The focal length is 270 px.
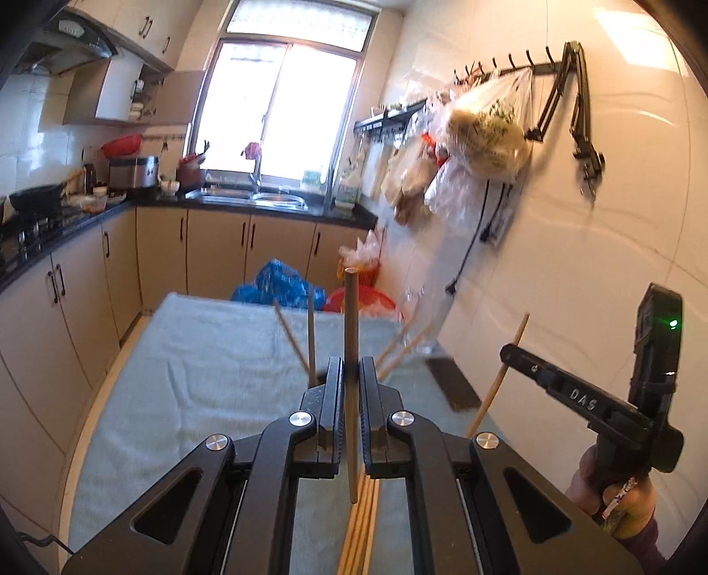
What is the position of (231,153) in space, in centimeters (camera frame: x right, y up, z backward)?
(-89.3, 104.9, -167.8)

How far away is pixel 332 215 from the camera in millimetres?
1538

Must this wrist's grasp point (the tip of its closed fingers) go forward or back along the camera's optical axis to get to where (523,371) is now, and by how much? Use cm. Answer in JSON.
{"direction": "forward", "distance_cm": 4.8}

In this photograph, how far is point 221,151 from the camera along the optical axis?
1.647 meters

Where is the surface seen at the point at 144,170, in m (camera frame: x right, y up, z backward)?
(-1.162, 0.696, -1.071)

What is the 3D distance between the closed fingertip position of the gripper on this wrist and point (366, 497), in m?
0.280

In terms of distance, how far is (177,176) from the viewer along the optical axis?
55.04 inches

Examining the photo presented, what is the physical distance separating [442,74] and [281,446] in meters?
1.445

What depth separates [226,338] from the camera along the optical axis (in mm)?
507

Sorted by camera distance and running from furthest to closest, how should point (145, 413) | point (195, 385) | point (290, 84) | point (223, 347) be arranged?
point (290, 84)
point (223, 347)
point (195, 385)
point (145, 413)

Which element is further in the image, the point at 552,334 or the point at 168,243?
the point at 168,243

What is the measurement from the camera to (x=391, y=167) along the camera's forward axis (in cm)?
124.1

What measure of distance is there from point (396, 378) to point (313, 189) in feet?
5.601

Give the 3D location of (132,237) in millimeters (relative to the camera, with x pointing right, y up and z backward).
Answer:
(-1253, 326, -1153)

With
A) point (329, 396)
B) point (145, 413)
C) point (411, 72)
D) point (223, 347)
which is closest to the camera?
point (329, 396)

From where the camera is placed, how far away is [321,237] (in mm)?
1512

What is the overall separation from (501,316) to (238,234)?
4.323ft

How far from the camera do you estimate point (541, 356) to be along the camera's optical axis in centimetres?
50.3

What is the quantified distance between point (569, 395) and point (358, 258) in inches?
49.83

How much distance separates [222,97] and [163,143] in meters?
0.547

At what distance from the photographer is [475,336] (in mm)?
730

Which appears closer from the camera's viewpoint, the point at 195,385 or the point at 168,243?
the point at 195,385

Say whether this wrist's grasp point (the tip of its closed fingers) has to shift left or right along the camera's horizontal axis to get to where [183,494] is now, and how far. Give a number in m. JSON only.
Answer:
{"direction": "left", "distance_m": 0.041}

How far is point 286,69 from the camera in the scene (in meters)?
1.467

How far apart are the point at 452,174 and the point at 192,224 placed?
4.297 feet

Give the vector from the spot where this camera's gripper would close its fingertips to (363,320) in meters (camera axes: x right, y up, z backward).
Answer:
(0.031, -0.032, -0.581)

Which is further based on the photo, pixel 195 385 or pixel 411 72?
pixel 411 72
